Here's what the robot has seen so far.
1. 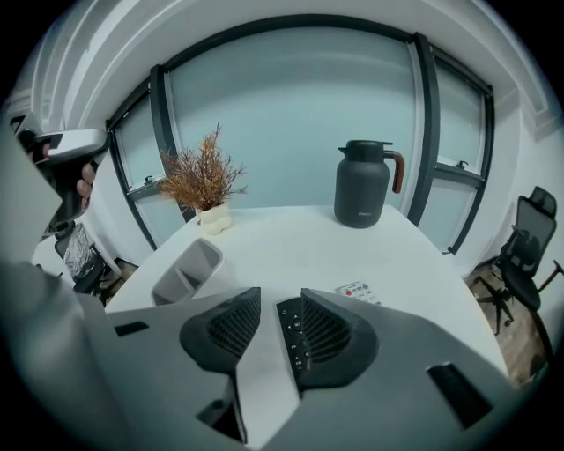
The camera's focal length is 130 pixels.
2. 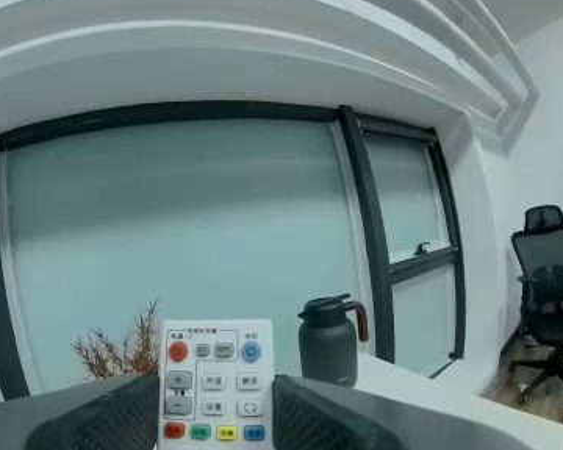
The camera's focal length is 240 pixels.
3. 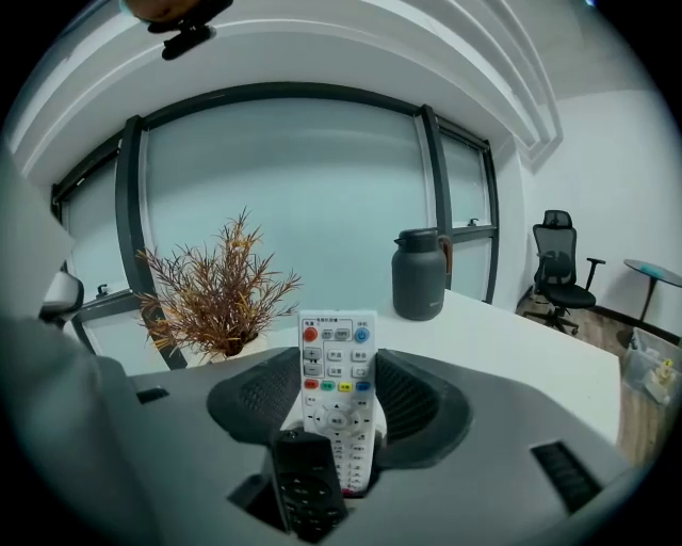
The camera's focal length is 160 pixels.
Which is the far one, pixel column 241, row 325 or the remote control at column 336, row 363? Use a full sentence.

Of pixel column 241, row 325 and the remote control at column 336, row 363, the one with the larger depth is pixel column 241, row 325.

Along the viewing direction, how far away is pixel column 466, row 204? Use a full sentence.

The range from the camera to pixel column 466, row 204 is 104.4cm.

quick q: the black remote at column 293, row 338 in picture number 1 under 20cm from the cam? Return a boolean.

true

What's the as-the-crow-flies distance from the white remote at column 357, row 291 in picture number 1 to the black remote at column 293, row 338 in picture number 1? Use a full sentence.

The vector from the white remote at column 357, row 291 in picture number 1 to the black remote at column 293, row 338 in picture number 1 has a length of 11.3cm.

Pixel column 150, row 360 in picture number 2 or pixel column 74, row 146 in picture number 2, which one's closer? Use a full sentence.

Of pixel column 74, row 146 in picture number 2 and pixel column 150, row 360 in picture number 2, the lower depth value goes to pixel column 150, row 360 in picture number 2.

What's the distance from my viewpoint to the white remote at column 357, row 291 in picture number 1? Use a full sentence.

The white remote at column 357, row 291 in picture number 1 sits 17.1cm from the camera.

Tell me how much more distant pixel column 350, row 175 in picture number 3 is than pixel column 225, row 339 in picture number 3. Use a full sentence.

Behind pixel column 225, row 339 in picture number 3, at a greater camera distance, sits pixel column 350, row 175 in picture number 3, by 54.1cm.

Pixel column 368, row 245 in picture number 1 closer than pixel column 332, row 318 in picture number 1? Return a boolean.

false

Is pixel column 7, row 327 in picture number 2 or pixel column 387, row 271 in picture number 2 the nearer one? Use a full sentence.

Between pixel column 7, row 327 in picture number 2 and pixel column 387, row 271 in picture number 2, the one that comes first in depth is pixel column 7, row 327 in picture number 2.

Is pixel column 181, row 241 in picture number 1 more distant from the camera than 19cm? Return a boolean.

true

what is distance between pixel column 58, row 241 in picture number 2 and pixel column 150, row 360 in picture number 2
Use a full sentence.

The segment joining pixel column 58, row 241 in picture number 2 and pixel column 150, row 360 in picture number 2 has a length of 70.8cm.

